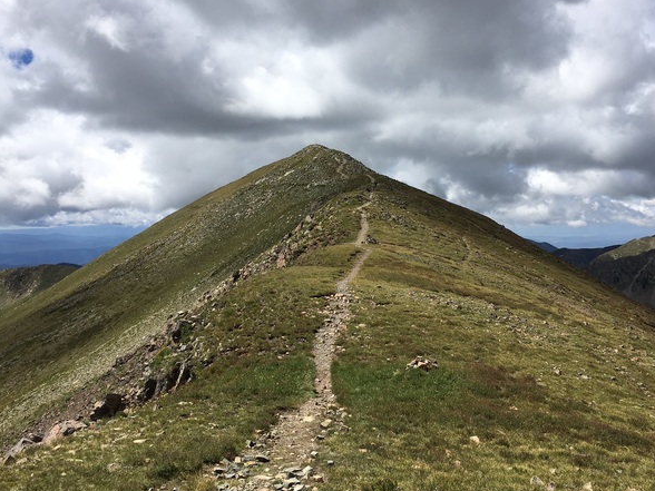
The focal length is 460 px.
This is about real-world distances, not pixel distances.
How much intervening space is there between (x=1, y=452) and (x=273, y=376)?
28751 millimetres

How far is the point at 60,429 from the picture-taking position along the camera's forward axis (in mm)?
26196

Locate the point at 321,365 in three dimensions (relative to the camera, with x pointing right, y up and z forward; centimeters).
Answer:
(-31, -753, 2907)

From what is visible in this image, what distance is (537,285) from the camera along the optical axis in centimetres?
6317

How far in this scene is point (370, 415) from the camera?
73.2 feet

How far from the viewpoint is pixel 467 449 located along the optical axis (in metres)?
18.3

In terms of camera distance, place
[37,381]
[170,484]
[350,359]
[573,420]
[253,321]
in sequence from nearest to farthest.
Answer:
[170,484] < [573,420] < [350,359] < [253,321] < [37,381]

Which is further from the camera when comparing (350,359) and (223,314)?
(223,314)

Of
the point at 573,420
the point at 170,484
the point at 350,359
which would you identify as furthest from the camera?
the point at 350,359

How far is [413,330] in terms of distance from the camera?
110 ft

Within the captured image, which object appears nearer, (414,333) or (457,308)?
(414,333)

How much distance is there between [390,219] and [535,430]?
5645 centimetres

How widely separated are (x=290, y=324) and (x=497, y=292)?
1042 inches

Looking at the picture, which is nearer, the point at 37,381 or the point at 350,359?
the point at 350,359

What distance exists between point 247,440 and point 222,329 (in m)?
16.5

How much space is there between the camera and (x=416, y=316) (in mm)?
36311

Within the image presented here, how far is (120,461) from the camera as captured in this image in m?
17.6

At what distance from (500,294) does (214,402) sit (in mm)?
34876

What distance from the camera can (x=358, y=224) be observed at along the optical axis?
70703 millimetres

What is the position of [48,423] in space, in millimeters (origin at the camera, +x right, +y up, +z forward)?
(-25024, -16080, 44222)

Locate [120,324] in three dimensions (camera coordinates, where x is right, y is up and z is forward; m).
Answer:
(-31.68, -12.23, 73.98)

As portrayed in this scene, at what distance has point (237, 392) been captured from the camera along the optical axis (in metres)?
26.1

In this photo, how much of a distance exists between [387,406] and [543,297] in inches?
1522
